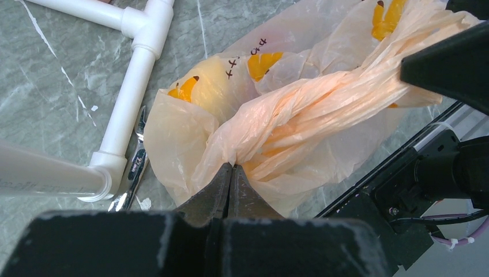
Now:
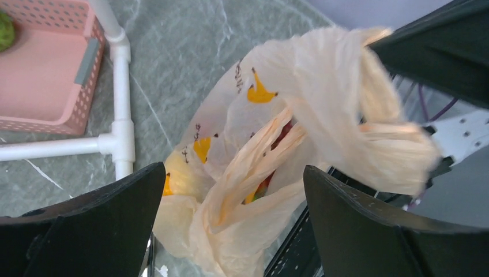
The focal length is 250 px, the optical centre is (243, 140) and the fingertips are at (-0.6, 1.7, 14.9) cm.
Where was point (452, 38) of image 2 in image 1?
out of view
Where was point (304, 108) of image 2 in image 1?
out of view
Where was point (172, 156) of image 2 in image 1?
[212, 60]
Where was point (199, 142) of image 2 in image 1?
[260, 56]
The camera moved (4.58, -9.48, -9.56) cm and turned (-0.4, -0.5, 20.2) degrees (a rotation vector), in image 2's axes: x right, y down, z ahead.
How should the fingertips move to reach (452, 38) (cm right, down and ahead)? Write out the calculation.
Same point in image 1: out of view, so can't triangulate
Depth by eye ≈ 14.2 cm
Right of the camera ≈ 12.1 cm
Down from the camera ≈ -5.9 cm
From the fingertips = (right, down, depth) − fingertips = (12.1, -5.9, 14.2) − (-0.6, 1.7, 14.9) = (12.7, -7.6, -0.7) cm
Would closing now pinch that exact spot? no
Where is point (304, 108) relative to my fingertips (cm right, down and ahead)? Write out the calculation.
Same point in image 1: out of view, so can't triangulate
Depth by eye ≈ 17.6 cm
Right of the camera = (x − centre x) × depth ÷ focal length = (304 − 243) × 17.6 ÷ 250 = 4.3 cm
Down from the camera = (y − centre y) × depth ÷ focal length = (108 − 140) × 17.6 ÷ 250 = -2.3 cm
From the fingertips = (right, down, depth) − fingertips = (4.3, -2.3, 17.6) − (-0.6, 1.7, 14.9) = (4.9, -4.0, 2.7) cm
Would closing now pinch that exact spot? no
